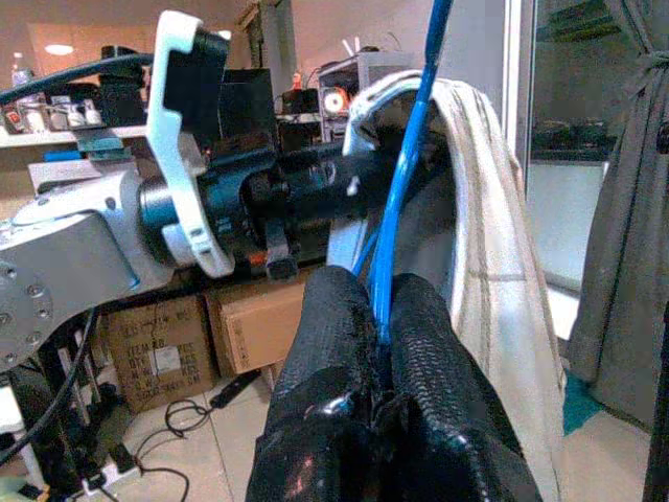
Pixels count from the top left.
Verify: pixel column 579, row 317 has smaller depth from the camera than pixel column 23, row 343.
A: Yes
B: No
Answer: B
Now find how far pixel column 60, row 477 is from pixel column 579, row 317.
A: 226.9 cm
B: 147.5 cm
Answer: B
At what distance from the camera does pixel column 49, row 260 appear?
A: 18.9 cm
B: 9.3 cm
Answer: A
What's the range from the camera to pixel column 421, row 312?
A: 4.6 cm
B: 2.8 cm
C: 7.6 cm
Answer: C
Tell me the distance from the viewpoint to pixel column 36, row 322.
A: 38.2 cm
B: 19.4 cm
Answer: B
Along the viewing direction, how far away is pixel column 275, row 232?
A: 12.5 cm
B: 20.3 cm
Answer: B
From where this photo was taken, how far away is pixel column 60, row 477?
A: 371.4 cm
B: 110.4 cm
C: 202.5 cm
D: 60.2 cm
Answer: B
Taking depth into account, what's the distance between pixel column 275, row 232 and pixel column 421, row 312?
A: 13.6 cm
B: 24.2 cm
C: 43.1 cm
D: 76.7 cm
Answer: A
